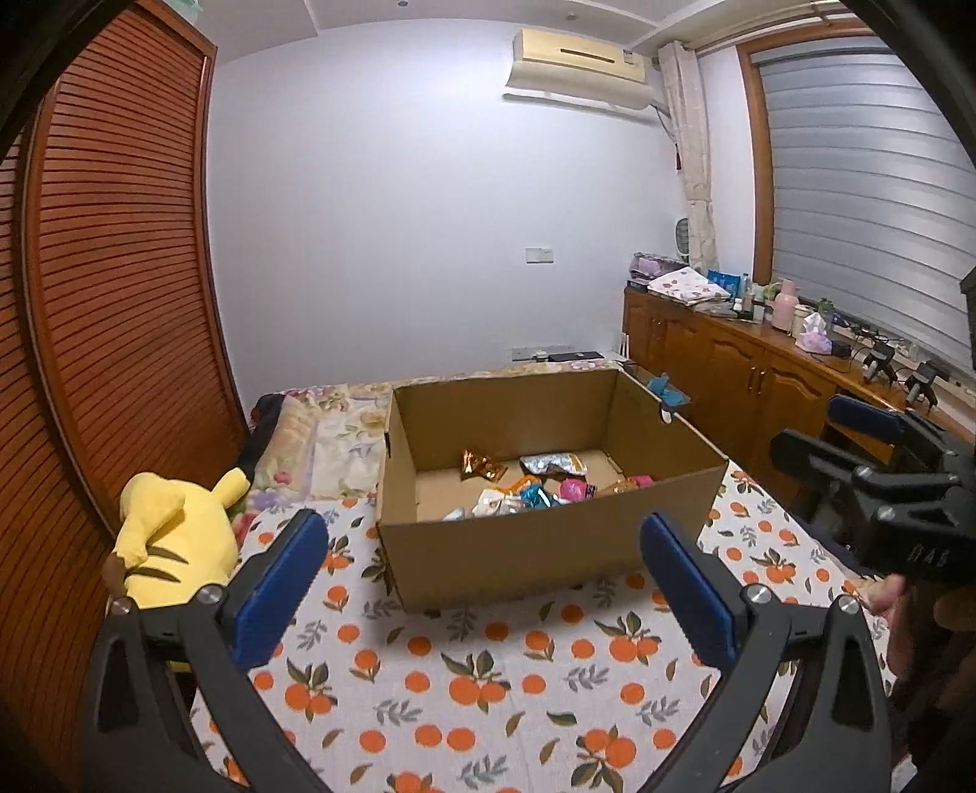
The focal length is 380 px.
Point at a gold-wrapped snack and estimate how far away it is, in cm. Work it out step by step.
Location: (473, 463)
Edges: (462, 464), (506, 469)
Size in pixels = √((506 − 462)² + (469 − 464)²) = 44 px
True size ≈ 5.8 cm
Depth = focal length × true size ÷ size in pixels = 380 × 5.8 ÷ 44 = 50.1 cm
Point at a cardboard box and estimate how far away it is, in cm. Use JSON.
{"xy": [598, 414], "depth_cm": 50.9}
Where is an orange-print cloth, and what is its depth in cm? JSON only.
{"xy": [577, 687], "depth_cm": 22.7}
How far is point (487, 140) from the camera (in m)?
1.699
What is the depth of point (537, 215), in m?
1.942
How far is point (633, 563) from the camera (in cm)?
32.3
